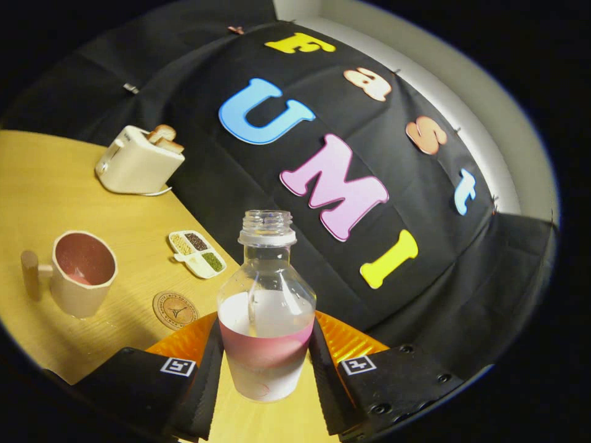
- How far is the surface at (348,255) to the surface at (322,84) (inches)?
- About 31.7 inches apart.
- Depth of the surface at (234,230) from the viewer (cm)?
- Depth: 66.5 centimetres.
